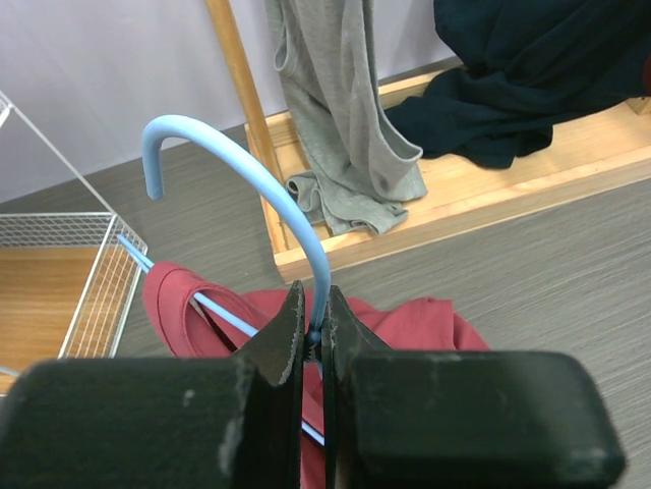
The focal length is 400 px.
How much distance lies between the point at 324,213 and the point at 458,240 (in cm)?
16.8

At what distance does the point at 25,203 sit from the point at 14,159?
70 mm

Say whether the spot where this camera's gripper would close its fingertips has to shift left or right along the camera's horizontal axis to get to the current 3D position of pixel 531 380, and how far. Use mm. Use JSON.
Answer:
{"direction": "right", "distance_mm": 21}

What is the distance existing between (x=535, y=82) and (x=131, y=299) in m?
0.55

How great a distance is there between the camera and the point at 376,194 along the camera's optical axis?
486 mm

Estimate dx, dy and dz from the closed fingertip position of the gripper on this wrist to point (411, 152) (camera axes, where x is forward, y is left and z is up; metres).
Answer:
(0.209, -0.080, 0.103)

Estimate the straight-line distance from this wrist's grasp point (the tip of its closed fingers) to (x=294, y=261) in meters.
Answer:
0.30

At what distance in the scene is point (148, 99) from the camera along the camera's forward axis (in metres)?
0.56

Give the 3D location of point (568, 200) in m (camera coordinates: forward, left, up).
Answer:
(0.499, -0.305, 0.059)

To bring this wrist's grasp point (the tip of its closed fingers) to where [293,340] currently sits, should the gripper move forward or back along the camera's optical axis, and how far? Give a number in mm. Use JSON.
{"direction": "back", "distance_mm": 57}

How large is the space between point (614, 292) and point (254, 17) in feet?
1.81

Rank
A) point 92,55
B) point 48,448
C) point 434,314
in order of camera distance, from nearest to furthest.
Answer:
point 48,448 → point 434,314 → point 92,55

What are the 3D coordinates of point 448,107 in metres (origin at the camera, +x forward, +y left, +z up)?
(0.510, -0.156, 0.178)

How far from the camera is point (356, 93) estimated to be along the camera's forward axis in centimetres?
31.1

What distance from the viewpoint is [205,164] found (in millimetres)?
603

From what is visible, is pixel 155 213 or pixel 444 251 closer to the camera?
pixel 444 251

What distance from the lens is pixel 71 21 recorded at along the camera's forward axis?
46.0cm

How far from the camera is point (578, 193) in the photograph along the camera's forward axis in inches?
19.32

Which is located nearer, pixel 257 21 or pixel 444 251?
pixel 444 251

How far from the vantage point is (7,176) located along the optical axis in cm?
58.8

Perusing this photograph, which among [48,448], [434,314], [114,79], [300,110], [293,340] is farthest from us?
[114,79]

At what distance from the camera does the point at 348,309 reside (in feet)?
0.39

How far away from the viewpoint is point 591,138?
21.43 inches

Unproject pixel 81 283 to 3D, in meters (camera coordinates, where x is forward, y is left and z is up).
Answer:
(0.507, 0.313, -0.047)

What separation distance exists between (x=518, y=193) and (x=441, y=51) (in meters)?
0.34

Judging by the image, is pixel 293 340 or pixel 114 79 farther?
pixel 114 79

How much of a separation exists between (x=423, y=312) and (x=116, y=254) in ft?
1.31
